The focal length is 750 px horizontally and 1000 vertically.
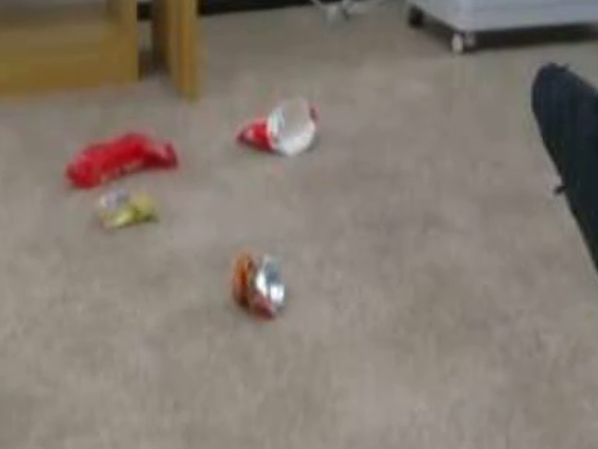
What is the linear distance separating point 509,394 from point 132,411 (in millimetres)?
448

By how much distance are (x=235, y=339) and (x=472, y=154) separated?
0.701 meters

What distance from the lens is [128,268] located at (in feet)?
3.613

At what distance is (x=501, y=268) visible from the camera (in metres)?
1.172

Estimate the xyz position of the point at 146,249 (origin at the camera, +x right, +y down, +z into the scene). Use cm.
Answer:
(-24.2, 3.0, 114.4)

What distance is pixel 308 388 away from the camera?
0.923 m

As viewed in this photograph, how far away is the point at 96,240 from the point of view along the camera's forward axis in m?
1.158

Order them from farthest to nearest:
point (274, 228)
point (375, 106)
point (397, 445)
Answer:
point (375, 106), point (274, 228), point (397, 445)

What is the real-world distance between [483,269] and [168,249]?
0.476 m

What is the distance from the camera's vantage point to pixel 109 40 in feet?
5.657

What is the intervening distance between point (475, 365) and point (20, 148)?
92.1 centimetres

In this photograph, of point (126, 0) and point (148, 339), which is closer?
point (148, 339)

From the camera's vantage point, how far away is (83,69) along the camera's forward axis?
5.594ft

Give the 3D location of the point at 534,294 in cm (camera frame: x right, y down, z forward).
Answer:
(32.5, 7.0, 112.6)

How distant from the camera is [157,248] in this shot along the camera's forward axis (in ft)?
3.761

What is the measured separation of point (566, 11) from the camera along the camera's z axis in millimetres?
2082

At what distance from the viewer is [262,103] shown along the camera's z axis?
1.682 metres

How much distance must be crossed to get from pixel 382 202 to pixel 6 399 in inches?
27.72

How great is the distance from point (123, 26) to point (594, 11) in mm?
1281

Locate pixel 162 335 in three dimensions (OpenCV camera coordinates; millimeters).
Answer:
(-184, 110, 975)

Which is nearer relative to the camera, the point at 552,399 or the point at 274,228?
the point at 552,399

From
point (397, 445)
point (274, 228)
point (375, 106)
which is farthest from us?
point (375, 106)

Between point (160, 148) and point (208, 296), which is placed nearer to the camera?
point (208, 296)
